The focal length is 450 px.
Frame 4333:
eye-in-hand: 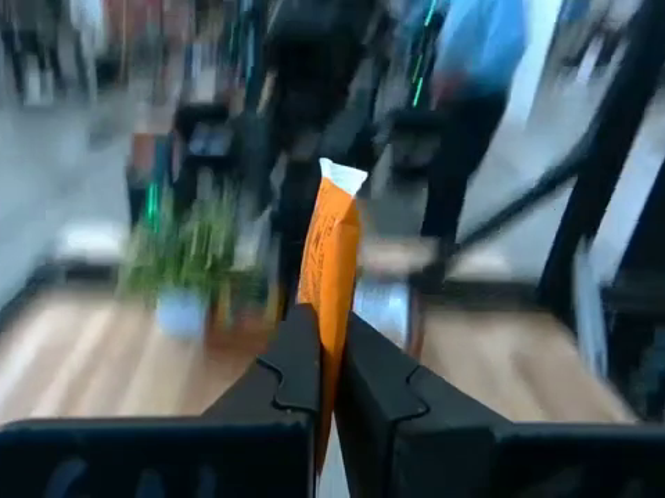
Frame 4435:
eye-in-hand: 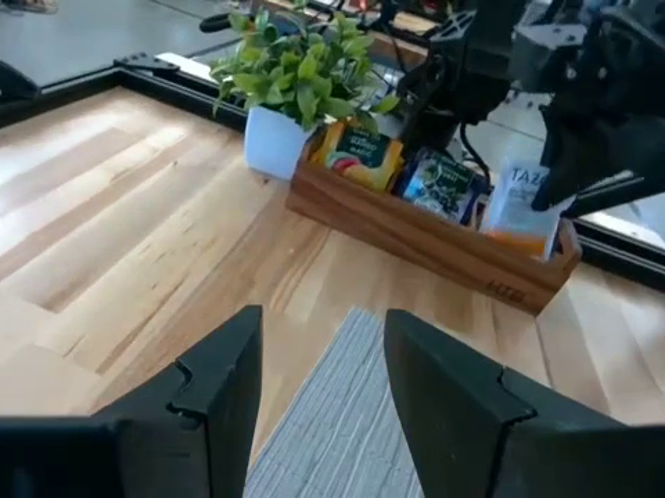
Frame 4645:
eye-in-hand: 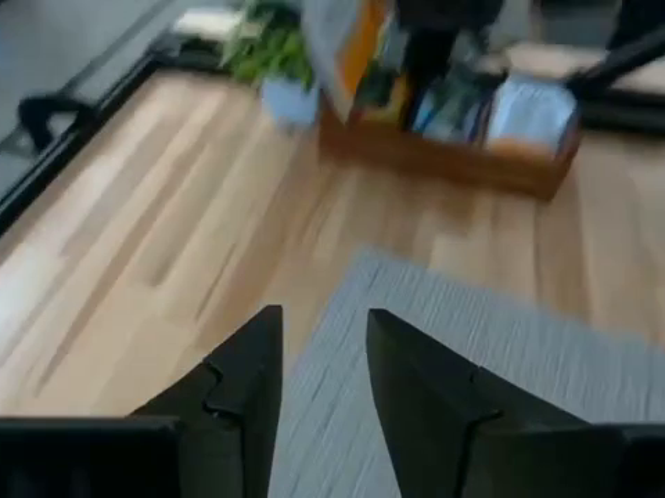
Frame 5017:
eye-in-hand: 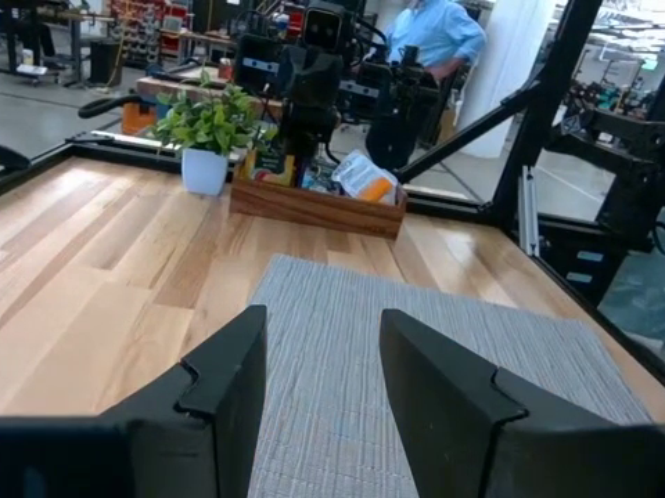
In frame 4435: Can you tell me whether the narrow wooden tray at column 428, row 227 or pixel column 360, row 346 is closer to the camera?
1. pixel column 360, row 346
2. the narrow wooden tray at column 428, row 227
1
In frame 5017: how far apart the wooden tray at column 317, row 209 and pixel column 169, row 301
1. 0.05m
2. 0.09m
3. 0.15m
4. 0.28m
4
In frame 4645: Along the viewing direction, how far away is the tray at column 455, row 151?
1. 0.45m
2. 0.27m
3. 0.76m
1
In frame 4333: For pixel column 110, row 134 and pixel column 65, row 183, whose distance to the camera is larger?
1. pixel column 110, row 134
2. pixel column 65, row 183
1
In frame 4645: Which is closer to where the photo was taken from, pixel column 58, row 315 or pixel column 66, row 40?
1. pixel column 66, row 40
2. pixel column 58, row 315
2
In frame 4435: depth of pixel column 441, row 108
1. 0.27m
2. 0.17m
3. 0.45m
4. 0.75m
3
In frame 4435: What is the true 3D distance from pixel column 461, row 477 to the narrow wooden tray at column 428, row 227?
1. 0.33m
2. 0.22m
1
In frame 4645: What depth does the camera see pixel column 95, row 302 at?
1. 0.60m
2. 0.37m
2
